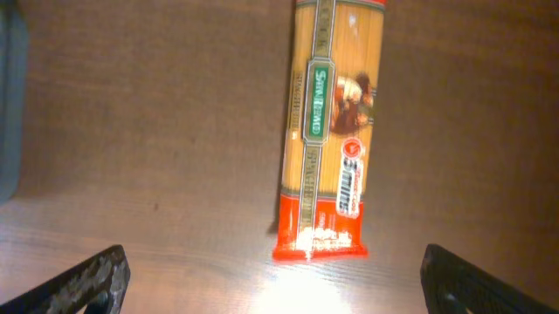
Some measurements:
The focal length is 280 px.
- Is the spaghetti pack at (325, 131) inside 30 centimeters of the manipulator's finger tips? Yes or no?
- yes
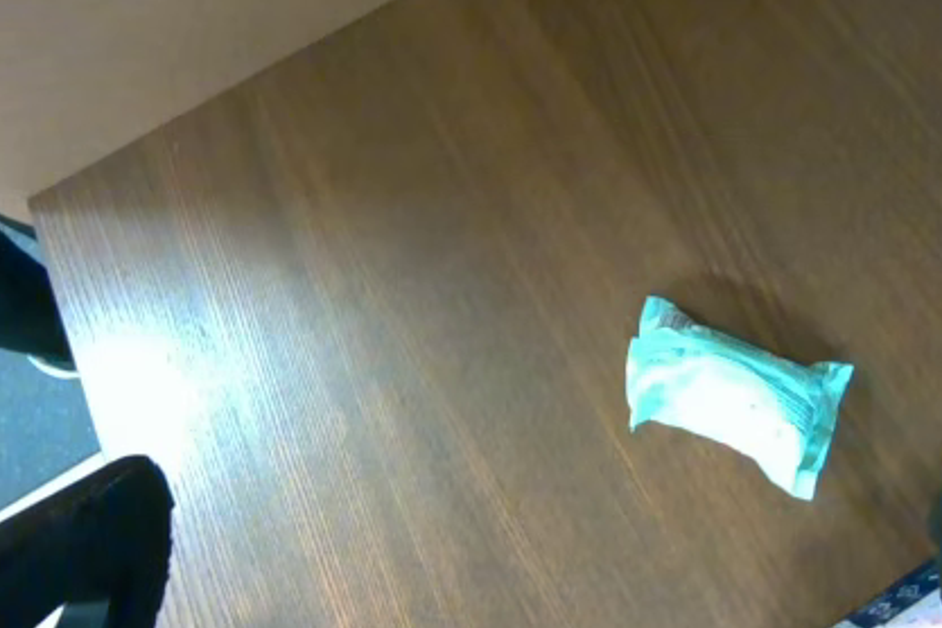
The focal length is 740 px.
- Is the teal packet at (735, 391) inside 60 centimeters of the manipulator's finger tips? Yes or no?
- yes
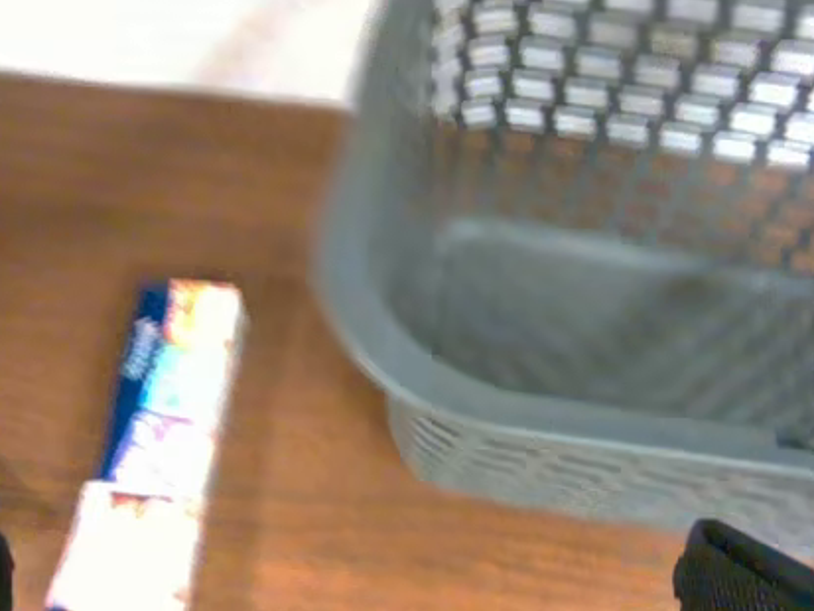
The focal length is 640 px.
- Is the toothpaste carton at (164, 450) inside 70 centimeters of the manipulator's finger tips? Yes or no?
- yes
